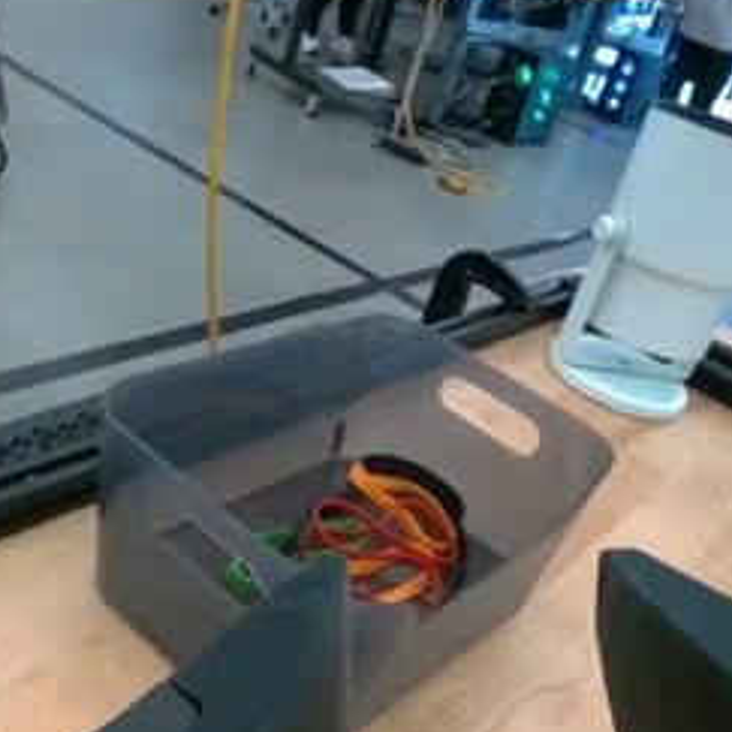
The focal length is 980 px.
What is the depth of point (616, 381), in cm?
67.7
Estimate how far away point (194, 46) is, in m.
4.90
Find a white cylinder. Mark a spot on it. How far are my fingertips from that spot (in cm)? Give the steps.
Where the fingertips would meet: pixel (469, 581), depth: about 11.0 cm
White cylinder: pixel (715, 173), depth: about 58.4 cm
Ahead = object depth - fingertip depth = 58.4 - 11.0 = 47.4 cm
Right of the fingertips: about 19.2 cm
Down from the fingertips: about -16.2 cm
Total distance = sqrt(ahead^2 + right^2 + down^2) = sqrt(47.4^2 + 19.2^2 + (-16.2)^2) = 53.6 cm
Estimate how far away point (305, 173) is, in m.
3.73
